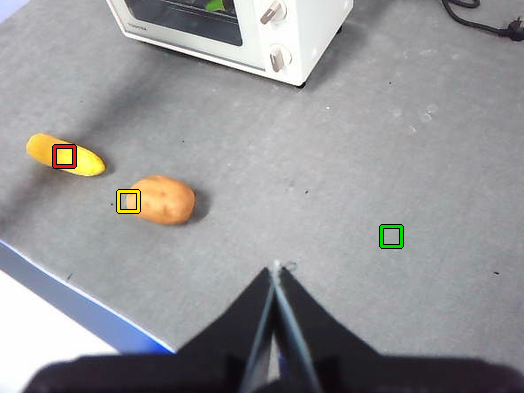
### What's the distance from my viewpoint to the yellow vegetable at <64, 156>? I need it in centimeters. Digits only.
59.2

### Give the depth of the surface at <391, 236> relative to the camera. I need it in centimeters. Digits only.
49.6

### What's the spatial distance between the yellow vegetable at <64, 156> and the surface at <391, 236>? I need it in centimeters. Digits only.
47.2

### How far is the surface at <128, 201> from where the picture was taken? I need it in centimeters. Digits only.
53.1

